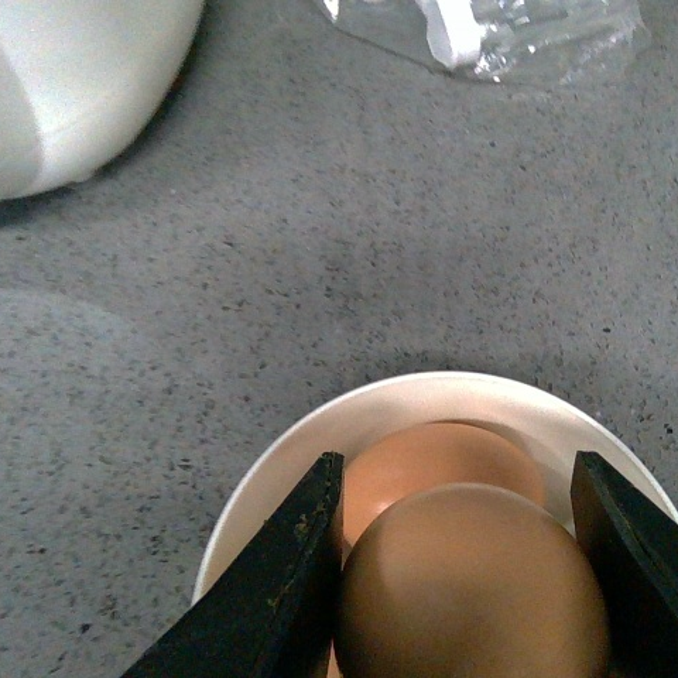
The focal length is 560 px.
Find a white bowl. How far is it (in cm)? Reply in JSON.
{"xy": [527, 415], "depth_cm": 15.0}
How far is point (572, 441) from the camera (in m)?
0.147
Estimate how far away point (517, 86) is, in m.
0.279
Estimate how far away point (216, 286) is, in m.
0.225
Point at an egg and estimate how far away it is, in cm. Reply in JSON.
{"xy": [466, 582], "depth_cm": 7.7}
